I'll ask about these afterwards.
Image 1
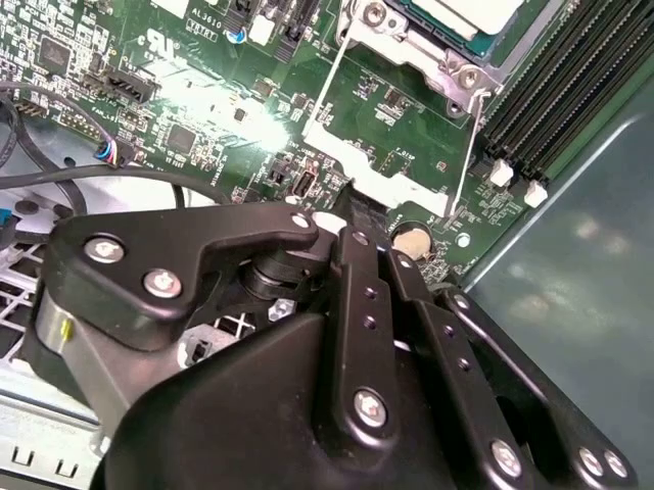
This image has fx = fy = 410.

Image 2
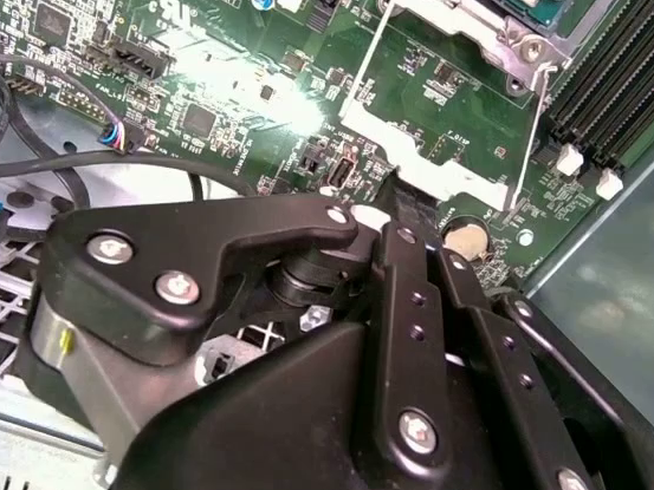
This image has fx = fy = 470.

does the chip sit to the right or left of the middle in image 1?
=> left
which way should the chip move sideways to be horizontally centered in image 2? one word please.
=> right
